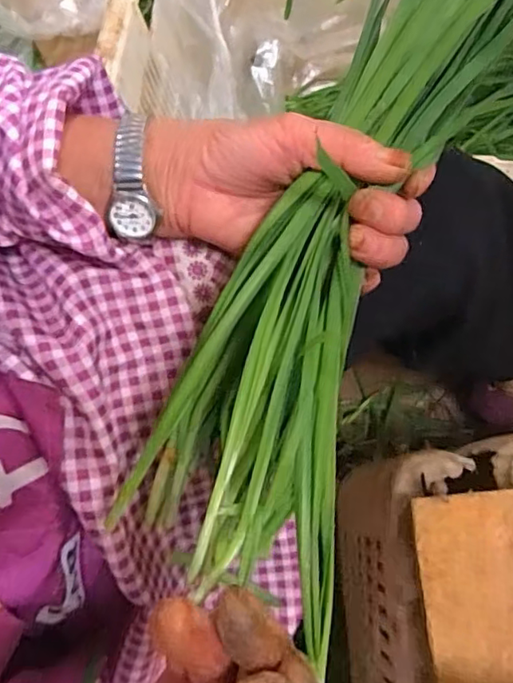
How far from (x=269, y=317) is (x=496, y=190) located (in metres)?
0.19

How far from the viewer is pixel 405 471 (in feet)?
1.11

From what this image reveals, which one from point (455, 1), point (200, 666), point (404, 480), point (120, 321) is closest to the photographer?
point (200, 666)

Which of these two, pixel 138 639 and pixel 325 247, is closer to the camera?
pixel 325 247

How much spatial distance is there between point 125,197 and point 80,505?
139mm

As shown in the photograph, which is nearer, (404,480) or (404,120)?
(404,120)

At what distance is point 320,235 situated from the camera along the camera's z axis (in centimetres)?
24.5

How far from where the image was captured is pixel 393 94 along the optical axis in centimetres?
24.2

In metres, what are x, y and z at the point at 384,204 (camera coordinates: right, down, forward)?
(0.055, -0.059, 0.234)

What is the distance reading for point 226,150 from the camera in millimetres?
253

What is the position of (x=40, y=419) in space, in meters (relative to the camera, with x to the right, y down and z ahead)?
(-0.093, 0.031, 0.275)

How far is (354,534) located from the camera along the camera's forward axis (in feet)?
1.51

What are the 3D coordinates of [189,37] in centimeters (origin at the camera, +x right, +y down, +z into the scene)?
(-7.7, -34.3, 60.0)

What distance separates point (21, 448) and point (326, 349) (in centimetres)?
14.1

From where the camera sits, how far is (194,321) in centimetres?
30.1

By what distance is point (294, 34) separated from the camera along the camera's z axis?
2.279 feet

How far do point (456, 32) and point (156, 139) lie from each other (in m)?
0.15

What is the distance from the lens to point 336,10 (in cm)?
67.4

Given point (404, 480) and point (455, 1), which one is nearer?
point (455, 1)

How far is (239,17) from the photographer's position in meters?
0.65

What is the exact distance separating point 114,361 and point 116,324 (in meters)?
0.02

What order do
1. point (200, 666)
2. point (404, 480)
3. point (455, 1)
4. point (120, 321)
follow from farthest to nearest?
1. point (404, 480)
2. point (120, 321)
3. point (455, 1)
4. point (200, 666)

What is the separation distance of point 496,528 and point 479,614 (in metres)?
0.04
